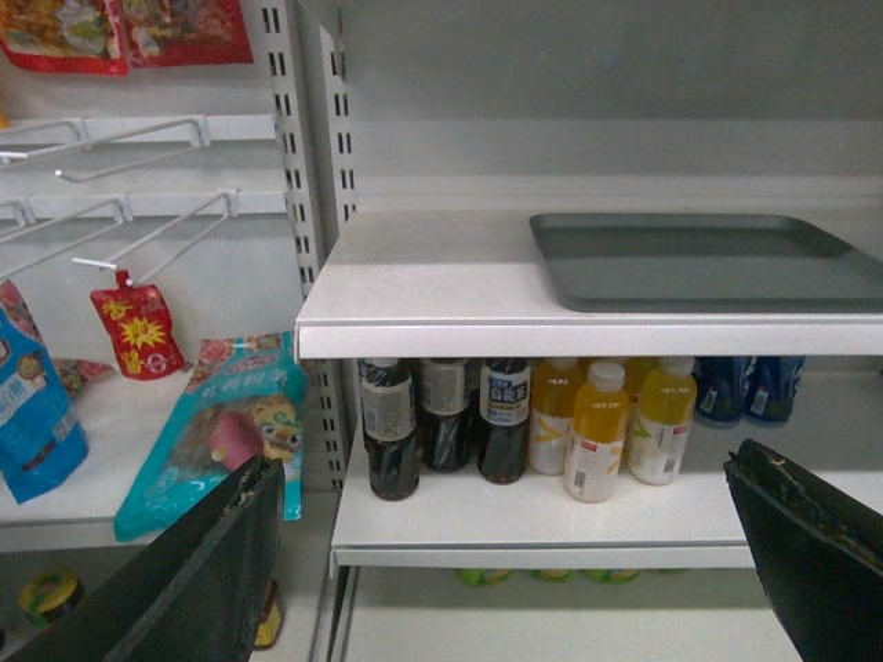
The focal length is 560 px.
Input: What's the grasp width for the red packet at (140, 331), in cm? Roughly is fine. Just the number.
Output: 10
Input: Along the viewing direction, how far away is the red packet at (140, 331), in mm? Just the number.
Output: 845
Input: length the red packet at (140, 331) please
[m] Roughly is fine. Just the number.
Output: 0.18
